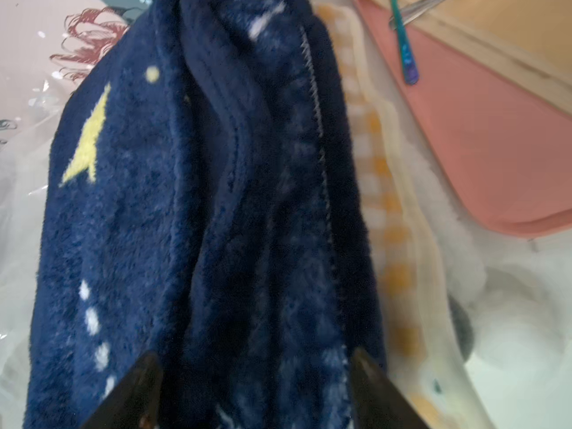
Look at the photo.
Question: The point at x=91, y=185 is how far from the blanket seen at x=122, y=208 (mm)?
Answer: 47 millimeters

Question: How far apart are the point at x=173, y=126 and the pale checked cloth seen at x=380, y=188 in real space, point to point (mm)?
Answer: 123 millimeters

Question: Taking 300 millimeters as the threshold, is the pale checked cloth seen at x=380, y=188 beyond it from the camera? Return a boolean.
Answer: false

